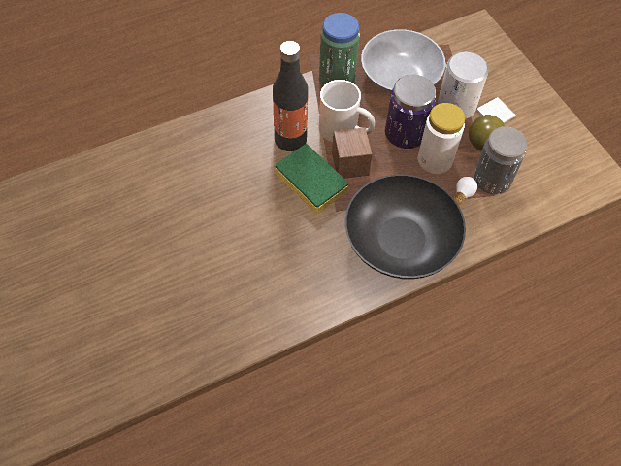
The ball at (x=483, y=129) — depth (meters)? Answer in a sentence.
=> Its depth is about 1.28 metres.
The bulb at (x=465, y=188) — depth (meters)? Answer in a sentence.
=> Its depth is about 1.26 metres.
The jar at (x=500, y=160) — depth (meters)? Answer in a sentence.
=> Its depth is about 1.20 metres.
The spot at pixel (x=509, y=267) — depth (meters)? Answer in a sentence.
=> Its depth is about 2.26 metres.
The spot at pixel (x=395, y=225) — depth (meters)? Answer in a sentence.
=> Its depth is about 1.25 metres.
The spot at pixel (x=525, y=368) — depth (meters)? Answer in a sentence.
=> Its depth is about 2.10 metres.
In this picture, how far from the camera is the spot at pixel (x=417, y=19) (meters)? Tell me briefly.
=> Roughly 2.80 metres.
